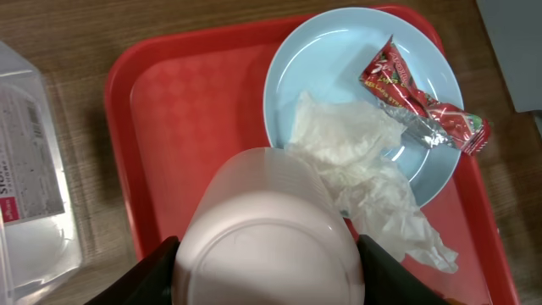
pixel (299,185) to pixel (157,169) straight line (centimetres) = 16.3
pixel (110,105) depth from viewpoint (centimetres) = 20.6
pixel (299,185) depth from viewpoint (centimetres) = 9.2
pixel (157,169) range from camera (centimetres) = 22.0
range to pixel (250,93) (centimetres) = 24.0
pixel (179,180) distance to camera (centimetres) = 22.2
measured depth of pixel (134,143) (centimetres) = 21.7
